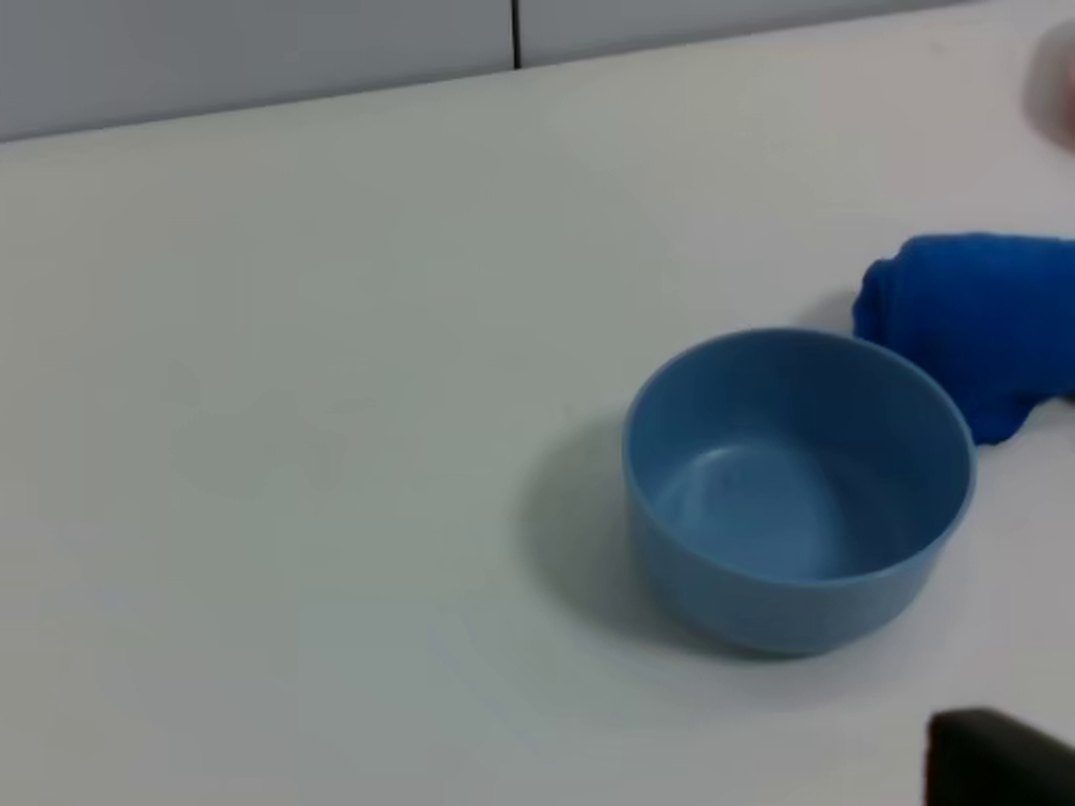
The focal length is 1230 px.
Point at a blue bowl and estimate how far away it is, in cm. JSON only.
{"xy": [800, 489], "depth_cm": 46.0}
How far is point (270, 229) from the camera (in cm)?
60.4
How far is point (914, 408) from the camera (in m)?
0.433
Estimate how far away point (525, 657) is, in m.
0.433
